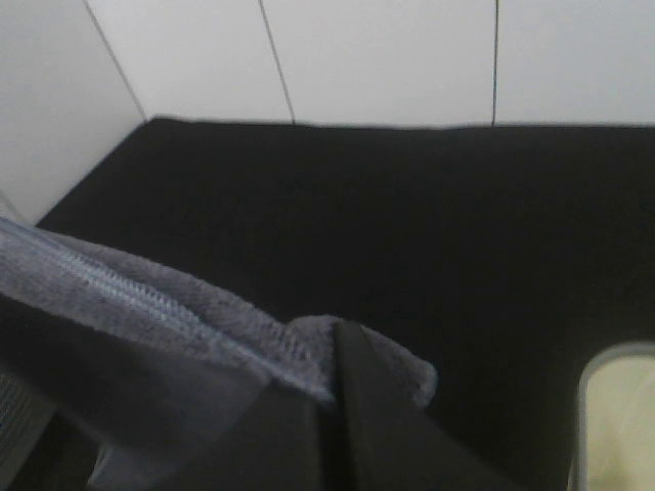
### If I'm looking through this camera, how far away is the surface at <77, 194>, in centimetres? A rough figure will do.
90

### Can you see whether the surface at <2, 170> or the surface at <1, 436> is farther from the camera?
surface at <2, 170>

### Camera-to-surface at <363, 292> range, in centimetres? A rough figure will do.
64

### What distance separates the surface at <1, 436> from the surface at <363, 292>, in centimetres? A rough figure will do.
44

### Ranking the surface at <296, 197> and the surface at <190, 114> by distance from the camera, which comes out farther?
surface at <190, 114>

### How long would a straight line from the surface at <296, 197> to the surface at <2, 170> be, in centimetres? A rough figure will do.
45

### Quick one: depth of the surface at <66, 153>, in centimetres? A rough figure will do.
89

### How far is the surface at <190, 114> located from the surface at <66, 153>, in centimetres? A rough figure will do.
23

